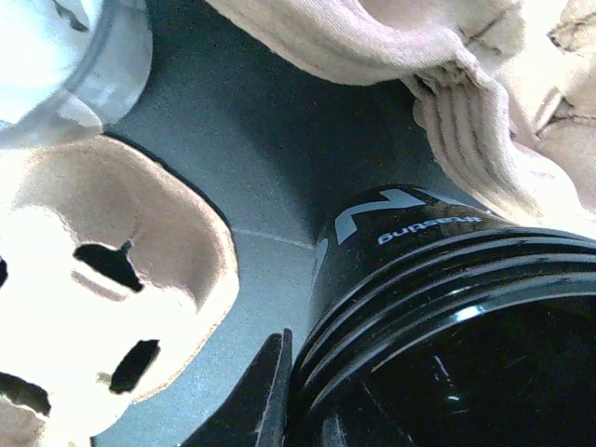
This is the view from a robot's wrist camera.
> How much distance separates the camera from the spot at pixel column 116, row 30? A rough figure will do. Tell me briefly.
87 millimetres.
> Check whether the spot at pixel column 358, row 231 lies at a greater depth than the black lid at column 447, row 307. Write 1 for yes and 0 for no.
1
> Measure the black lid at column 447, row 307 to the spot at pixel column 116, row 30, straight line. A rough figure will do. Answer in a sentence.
That's roughly 96 millimetres.
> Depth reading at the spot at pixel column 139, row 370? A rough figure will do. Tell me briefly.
Maybe 123 millimetres.
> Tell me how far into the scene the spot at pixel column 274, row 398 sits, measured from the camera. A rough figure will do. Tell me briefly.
Close to 60 millimetres.
